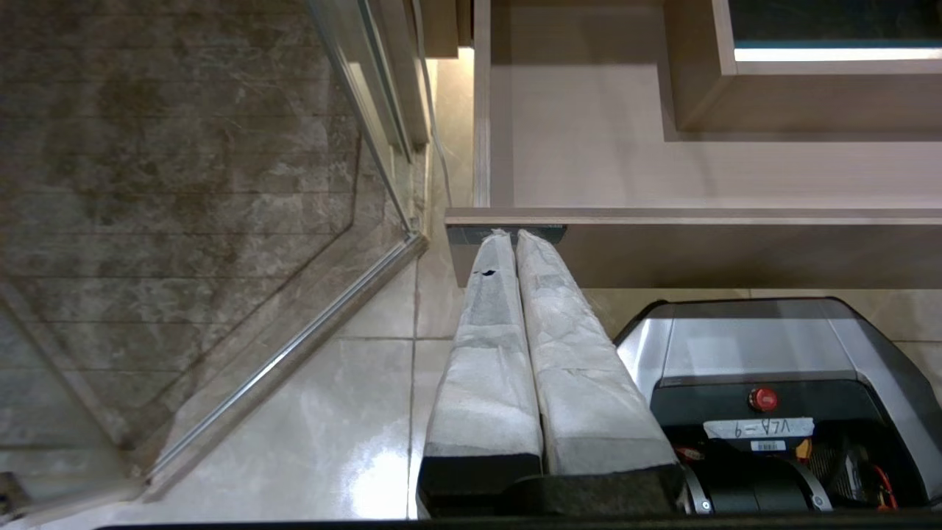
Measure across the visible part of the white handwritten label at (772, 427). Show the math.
Actual span ~ 11.7 cm
Edge pixels: (705, 430), (813, 426)
Span in pixels = sqrt((813 - 705)**2 + (430 - 426)**2) = 108 px
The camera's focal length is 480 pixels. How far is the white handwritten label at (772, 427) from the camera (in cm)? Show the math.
Distance from the camera = focal length * actual span / span in pixels = 480 * 11.7 / 108 = 52.0 cm
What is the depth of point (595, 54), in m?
0.631
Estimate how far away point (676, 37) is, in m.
0.583
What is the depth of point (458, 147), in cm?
84.6
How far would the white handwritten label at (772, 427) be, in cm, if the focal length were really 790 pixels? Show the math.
Distance from the camera = focal length * actual span / span in pixels = 790 * 11.7 / 108 = 85.6 cm
